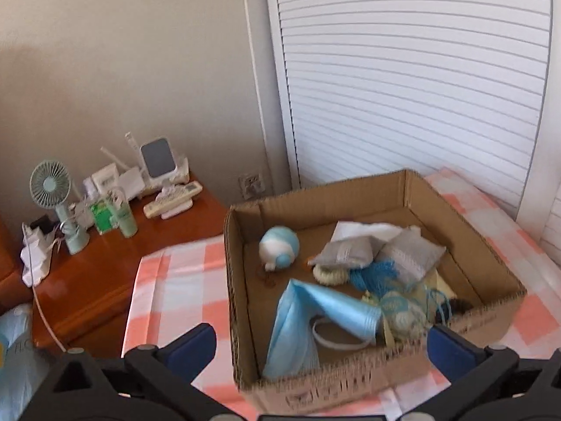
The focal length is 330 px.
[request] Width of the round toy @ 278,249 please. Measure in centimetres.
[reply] The round toy @ 278,249: about 4.6 cm.
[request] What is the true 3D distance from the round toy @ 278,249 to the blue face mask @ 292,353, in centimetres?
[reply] They're about 13.0 cm apart.
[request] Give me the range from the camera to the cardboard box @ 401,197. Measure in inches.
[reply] 17.6 in from the camera.
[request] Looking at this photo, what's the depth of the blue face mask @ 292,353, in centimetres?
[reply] Maybe 25.1 cm.
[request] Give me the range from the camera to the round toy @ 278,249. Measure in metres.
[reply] Looks like 0.348 m.
